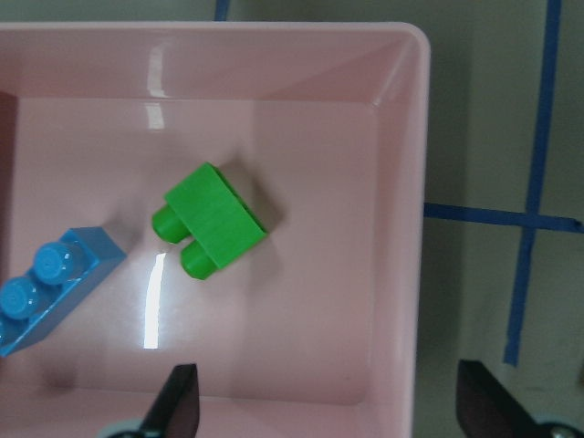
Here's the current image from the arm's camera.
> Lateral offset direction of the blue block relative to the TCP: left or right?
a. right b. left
b. left
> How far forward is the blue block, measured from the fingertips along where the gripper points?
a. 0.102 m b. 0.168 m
a. 0.102 m
